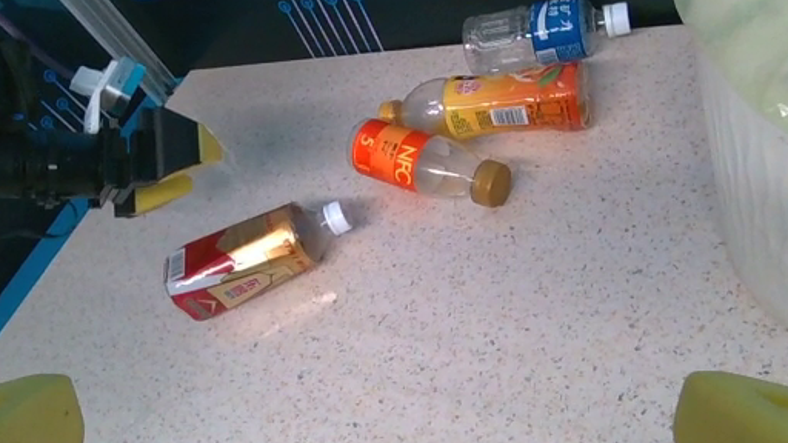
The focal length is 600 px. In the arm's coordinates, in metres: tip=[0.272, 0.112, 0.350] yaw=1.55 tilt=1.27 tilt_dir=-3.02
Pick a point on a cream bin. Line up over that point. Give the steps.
Cream bin: at (781, 159)
Going straight down, the gripper lands: below the picture
Offset right in the picture ≈ 0.128 m
Offset up in the picture ≈ 0.151 m
Picture right, in the arm's axes = (cos(yaw), sin(yaw)) = (cos(1.55), sin(1.55)) = (0.021, 1.000)
Picture up, in the arm's axes = (-sin(yaw), cos(yaw)) = (-1.000, 0.021)
Move = offset right × picture right + offset up × picture up = 0.128 × (0.021, 1.000) + 0.151 × (-1.000, 0.021) = (-0.148, 0.131) m
New position = tip + move = (0.272, 0.112) + (-0.148, 0.131) = (0.124, 0.243) m
Length of the move = √((-0.148)² + 0.131²) = 0.198 m
Lined up to begin with (within 0.02 m)? 0.198 ≥ 0.02, so no
